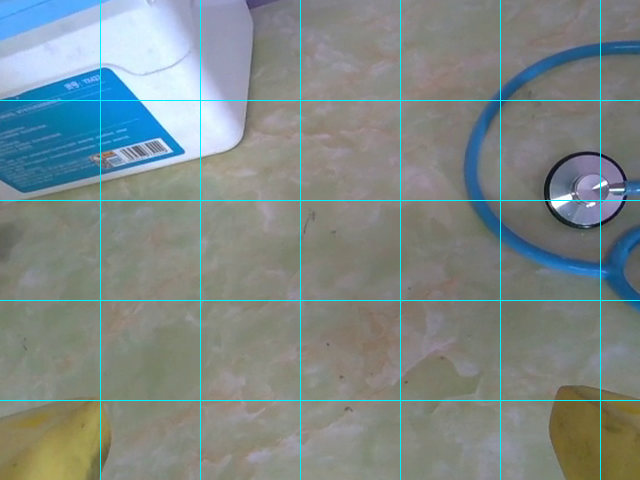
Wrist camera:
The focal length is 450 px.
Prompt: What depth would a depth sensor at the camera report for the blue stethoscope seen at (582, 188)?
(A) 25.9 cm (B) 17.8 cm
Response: A

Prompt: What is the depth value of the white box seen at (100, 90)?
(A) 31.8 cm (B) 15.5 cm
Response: A

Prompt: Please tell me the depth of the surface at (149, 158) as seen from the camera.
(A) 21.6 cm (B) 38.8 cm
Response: B

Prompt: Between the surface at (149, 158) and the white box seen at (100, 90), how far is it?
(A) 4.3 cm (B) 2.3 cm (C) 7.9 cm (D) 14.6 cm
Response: C

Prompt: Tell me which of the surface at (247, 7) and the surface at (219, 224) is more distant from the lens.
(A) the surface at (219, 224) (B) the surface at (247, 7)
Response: B

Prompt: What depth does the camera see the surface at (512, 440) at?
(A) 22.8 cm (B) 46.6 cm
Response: A

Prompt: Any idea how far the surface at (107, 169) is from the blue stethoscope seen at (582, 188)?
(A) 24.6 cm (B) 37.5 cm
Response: B

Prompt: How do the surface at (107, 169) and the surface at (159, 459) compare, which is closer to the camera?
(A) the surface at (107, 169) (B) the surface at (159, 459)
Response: B

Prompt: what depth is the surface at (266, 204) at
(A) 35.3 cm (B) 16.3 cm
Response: A

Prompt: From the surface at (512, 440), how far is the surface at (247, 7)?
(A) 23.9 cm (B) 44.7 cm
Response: B

